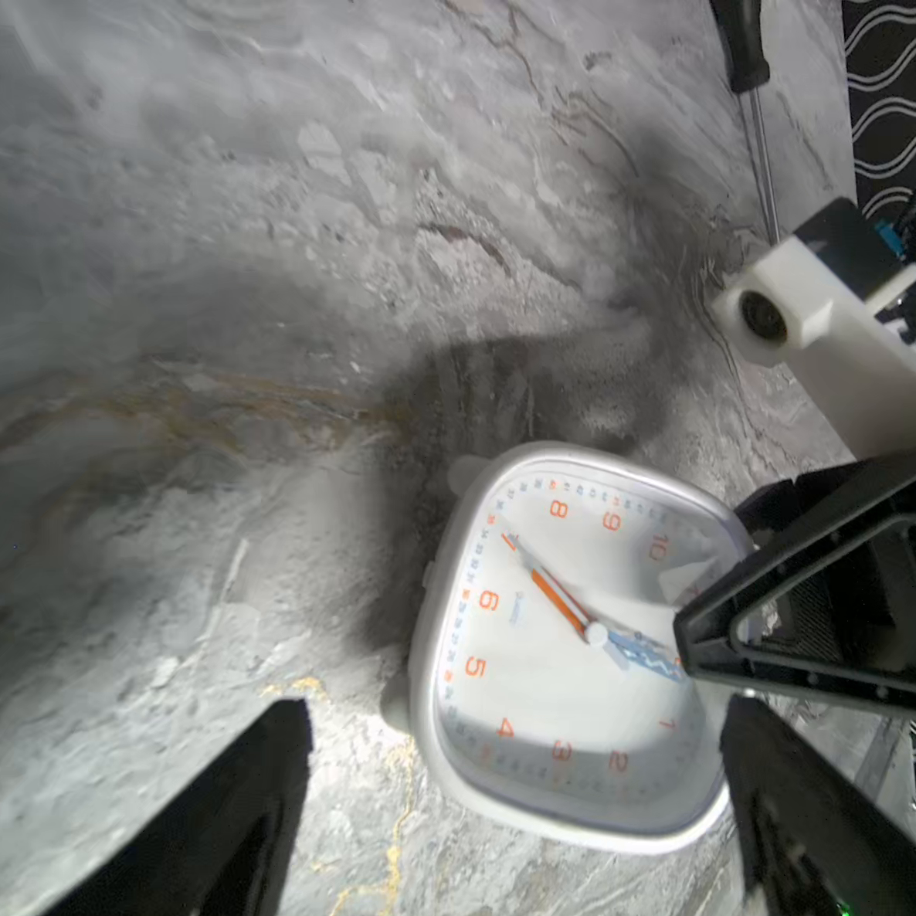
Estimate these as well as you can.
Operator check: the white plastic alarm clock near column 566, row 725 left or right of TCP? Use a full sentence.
The white plastic alarm clock near column 566, row 725 is positioned to the gripper's right.
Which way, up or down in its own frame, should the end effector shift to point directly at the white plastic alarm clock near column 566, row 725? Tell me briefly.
Go down.
